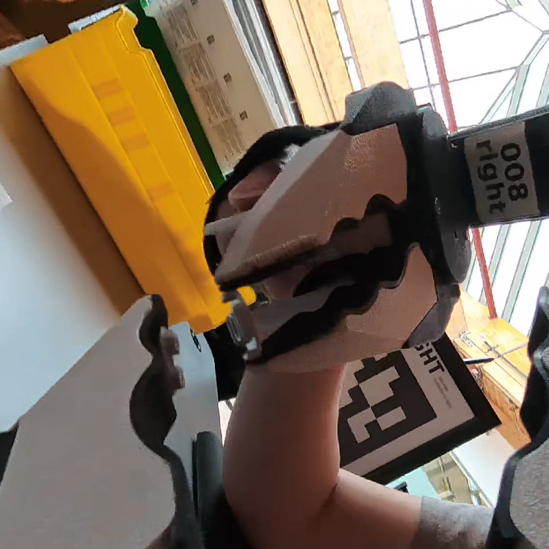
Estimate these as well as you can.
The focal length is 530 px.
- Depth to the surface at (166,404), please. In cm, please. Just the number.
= 10.7
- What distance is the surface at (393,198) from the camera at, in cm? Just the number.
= 17.4
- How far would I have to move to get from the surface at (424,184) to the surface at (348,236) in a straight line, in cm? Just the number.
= 3.5
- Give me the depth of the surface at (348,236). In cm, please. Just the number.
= 20.6
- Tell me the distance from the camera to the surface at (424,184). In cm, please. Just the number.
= 19.9
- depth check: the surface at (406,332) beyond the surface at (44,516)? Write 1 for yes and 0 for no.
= 1
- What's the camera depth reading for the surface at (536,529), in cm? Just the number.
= 6.2
